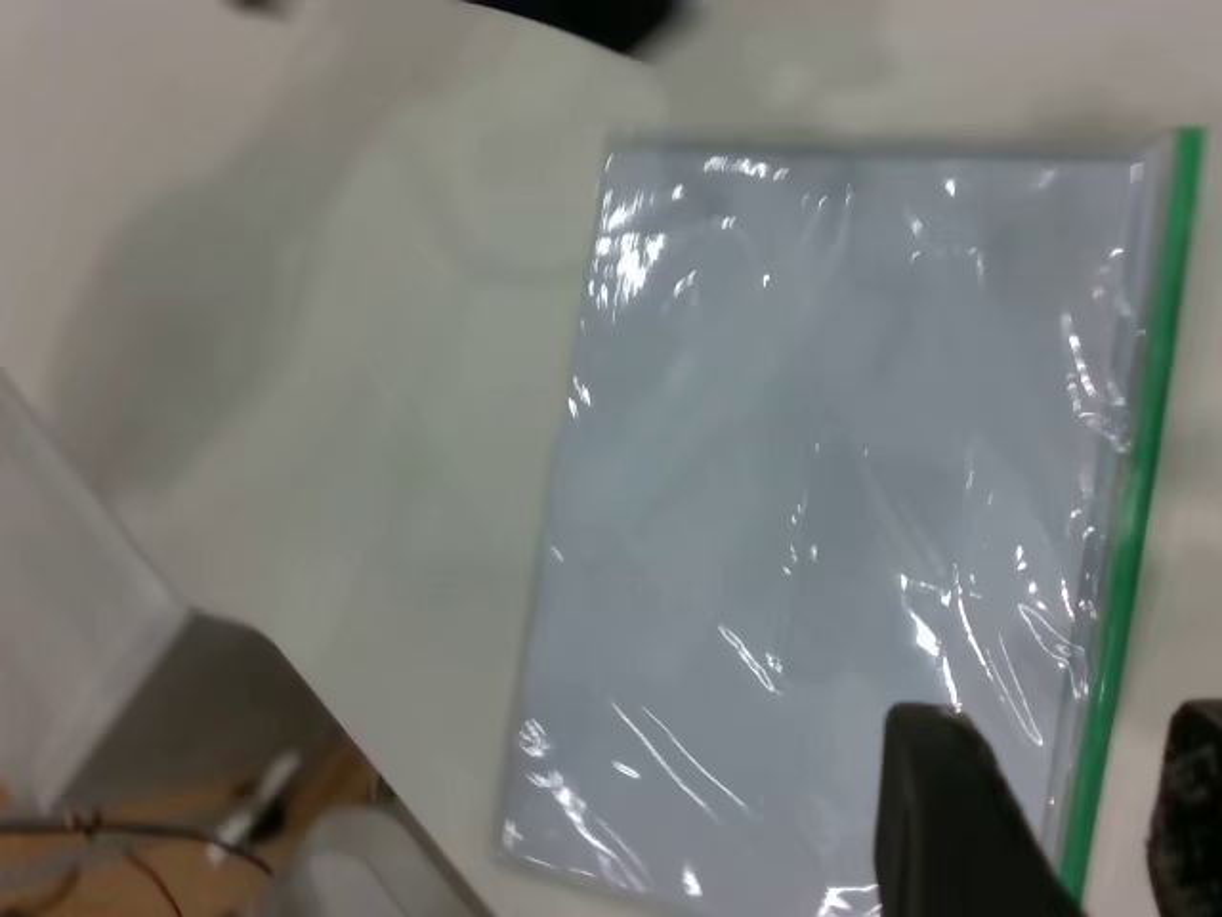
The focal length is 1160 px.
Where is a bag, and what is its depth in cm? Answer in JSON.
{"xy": [820, 478], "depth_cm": 46.7}
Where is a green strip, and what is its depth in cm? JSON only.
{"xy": [1138, 478], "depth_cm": 42.1}
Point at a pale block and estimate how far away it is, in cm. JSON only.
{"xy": [75, 629], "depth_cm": 62.7}
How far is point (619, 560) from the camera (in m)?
0.50
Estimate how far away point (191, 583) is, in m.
0.60
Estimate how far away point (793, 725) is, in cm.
46.9
